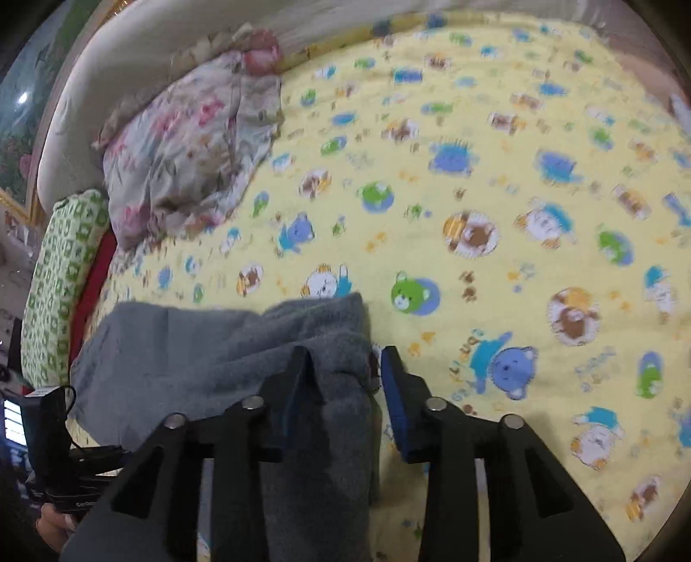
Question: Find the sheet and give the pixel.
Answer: (518, 216)

